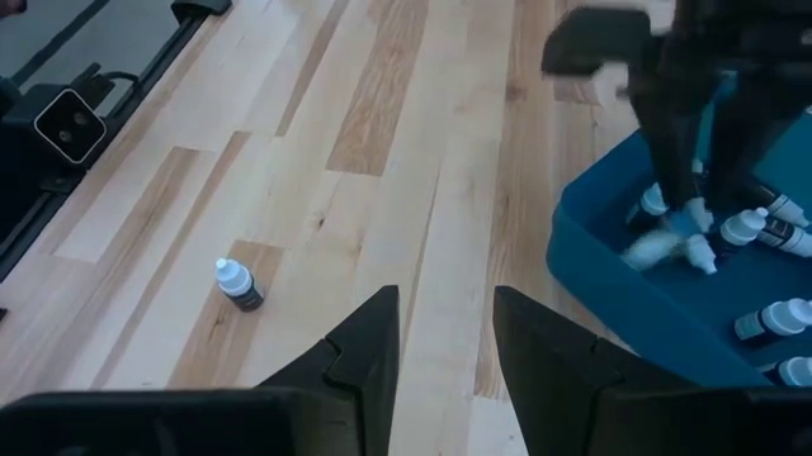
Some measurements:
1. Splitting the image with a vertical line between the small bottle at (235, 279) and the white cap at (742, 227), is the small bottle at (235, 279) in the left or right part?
left
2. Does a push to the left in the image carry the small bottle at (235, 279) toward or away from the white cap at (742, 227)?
away from
